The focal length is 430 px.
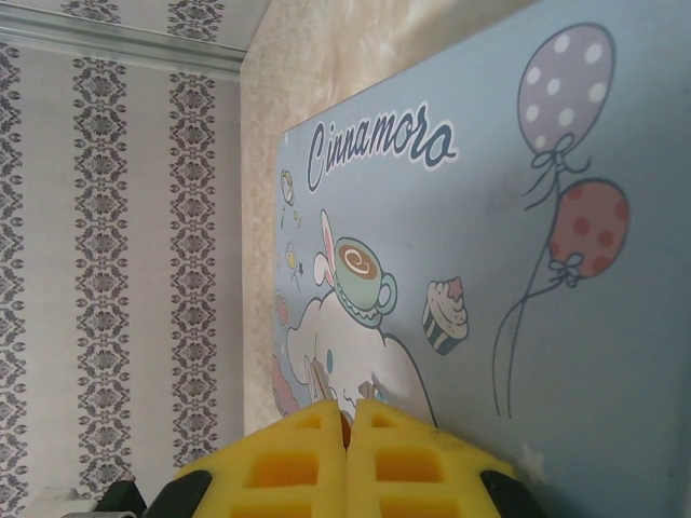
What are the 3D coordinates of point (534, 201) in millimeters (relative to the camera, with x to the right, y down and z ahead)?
(30, -10, 68)

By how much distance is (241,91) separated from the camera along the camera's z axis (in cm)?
65.9

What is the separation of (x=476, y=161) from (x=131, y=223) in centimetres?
68.1

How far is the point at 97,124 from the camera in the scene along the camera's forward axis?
2.086 ft

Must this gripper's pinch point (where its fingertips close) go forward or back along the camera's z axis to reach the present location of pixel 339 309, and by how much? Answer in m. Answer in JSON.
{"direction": "forward", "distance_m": 0.038}

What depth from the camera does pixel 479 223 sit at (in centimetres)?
7.9

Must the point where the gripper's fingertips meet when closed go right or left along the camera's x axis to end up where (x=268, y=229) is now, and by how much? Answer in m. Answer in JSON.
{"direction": "left", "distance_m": 0.093}

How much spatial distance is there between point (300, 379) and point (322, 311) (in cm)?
3.5

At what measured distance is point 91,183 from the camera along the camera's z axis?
0.634 metres

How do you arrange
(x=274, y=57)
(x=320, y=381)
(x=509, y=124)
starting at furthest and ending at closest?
(x=274, y=57), (x=320, y=381), (x=509, y=124)

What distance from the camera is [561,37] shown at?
0.063 metres

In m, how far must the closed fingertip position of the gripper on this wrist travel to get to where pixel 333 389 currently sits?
0.044

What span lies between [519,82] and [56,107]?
0.733m

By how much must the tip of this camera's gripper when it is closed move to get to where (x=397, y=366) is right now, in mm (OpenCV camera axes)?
(12, -10, 10)

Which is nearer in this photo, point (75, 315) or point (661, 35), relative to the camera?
point (661, 35)

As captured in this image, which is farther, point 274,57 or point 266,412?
point 266,412

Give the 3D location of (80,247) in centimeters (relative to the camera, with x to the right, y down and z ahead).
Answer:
(-39.6, -2.4, 62.9)

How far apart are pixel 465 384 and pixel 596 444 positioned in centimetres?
2.6

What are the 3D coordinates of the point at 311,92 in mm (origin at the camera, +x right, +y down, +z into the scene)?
(-30, -149, 369)

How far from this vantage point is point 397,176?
102mm

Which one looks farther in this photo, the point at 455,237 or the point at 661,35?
the point at 455,237

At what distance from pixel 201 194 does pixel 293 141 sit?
0.580m

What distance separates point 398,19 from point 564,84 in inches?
8.11

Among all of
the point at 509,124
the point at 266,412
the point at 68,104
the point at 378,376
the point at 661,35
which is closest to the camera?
the point at 661,35

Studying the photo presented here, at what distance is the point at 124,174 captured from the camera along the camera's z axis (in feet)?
2.140

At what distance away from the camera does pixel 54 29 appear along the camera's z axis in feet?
1.944

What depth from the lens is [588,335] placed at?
0.061 meters
